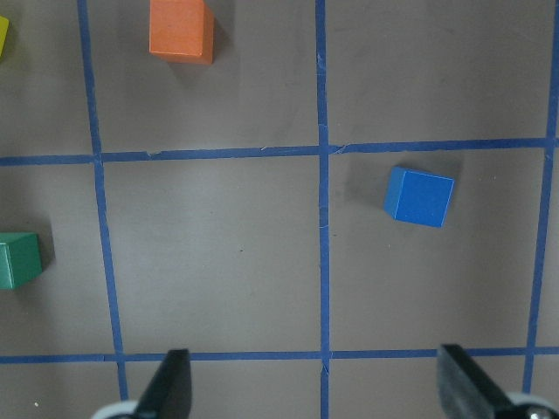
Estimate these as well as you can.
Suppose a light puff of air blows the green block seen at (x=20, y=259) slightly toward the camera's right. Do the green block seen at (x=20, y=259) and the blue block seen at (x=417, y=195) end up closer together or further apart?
closer together
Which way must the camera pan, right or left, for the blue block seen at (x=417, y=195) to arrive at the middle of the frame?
right
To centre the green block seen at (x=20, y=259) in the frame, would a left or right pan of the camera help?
left
